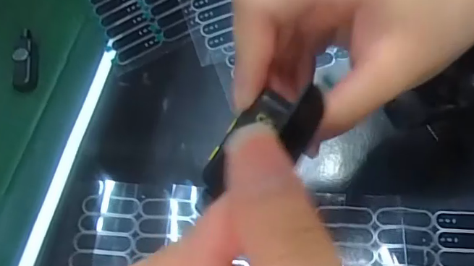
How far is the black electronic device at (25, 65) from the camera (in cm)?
37.0
